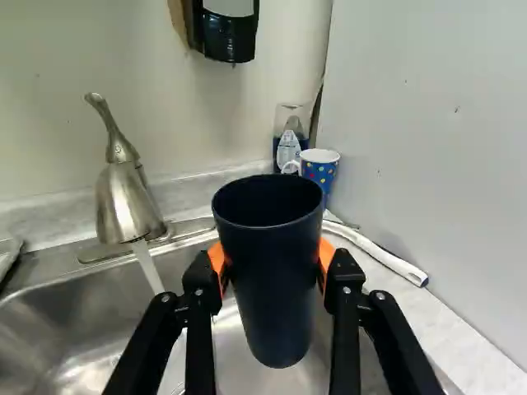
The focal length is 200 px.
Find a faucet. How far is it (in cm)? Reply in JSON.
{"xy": [128, 216], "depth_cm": 17.7}
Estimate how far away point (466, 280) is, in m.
0.268
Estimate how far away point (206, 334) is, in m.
0.099
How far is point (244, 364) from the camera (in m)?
0.402
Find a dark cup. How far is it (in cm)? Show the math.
Pixel: (268, 216)
Edges: (267, 174), (267, 365)
Apparent size = 365 − 174 = 191 px
Physical size ≈ 17.9 cm
Distance = focal length × physical size / apparent size = 200 × 17.9 / 191 = 18.7 cm
